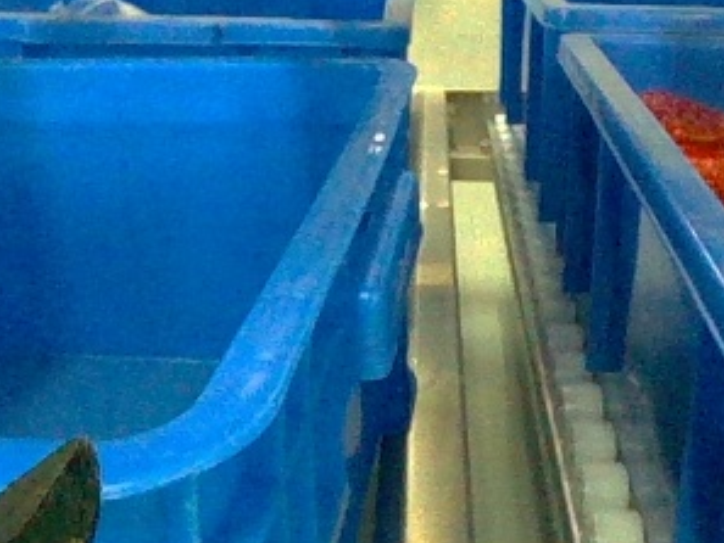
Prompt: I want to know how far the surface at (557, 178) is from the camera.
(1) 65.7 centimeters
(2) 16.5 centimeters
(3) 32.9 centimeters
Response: (1) 65.7 centimeters

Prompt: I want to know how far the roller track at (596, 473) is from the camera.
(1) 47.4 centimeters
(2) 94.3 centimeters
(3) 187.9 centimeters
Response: (1) 47.4 centimeters

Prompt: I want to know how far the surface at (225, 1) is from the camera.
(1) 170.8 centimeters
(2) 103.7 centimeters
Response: (2) 103.7 centimeters

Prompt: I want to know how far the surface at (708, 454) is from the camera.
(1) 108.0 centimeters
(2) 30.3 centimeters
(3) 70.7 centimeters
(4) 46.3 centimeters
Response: (2) 30.3 centimeters

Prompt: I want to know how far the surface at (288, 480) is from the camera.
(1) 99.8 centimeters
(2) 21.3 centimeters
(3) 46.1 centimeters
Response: (2) 21.3 centimeters

